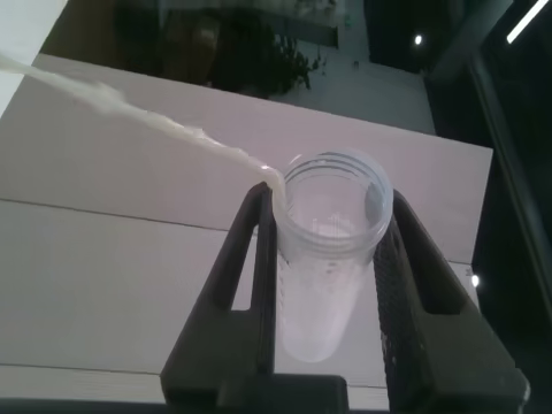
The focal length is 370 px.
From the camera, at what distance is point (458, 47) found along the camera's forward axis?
13.452 feet

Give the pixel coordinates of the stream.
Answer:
(99, 98)

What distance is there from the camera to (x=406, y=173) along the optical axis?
120.5 centimetres

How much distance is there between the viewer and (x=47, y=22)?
363mm

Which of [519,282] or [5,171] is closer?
[5,171]

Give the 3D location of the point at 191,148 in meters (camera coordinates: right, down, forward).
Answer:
(-0.240, -0.166, 1.080)

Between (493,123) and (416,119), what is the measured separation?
0.768 m

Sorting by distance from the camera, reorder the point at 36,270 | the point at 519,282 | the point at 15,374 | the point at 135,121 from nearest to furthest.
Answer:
the point at 15,374
the point at 36,270
the point at 135,121
the point at 519,282

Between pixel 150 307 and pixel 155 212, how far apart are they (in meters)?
0.267

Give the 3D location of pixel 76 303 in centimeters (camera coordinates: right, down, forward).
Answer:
(-48.7, 23.5, 92.7)

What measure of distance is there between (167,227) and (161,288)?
174mm

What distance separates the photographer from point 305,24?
3622 millimetres

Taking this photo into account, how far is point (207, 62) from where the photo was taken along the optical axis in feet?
10.760

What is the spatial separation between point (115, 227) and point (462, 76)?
13.993ft

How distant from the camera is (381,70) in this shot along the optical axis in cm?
412.7

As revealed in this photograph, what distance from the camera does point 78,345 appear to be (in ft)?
2.905

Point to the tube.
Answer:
(328, 265)

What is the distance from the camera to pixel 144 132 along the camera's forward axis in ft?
3.468

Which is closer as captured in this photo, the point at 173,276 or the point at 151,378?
the point at 151,378
